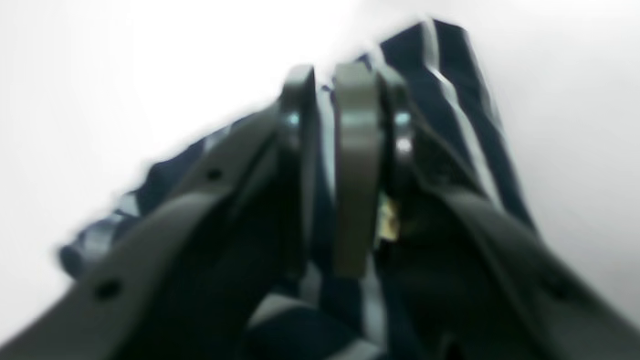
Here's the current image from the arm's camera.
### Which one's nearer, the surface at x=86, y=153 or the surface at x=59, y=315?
the surface at x=59, y=315

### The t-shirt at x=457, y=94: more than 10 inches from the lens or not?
no

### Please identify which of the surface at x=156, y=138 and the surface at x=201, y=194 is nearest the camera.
the surface at x=201, y=194

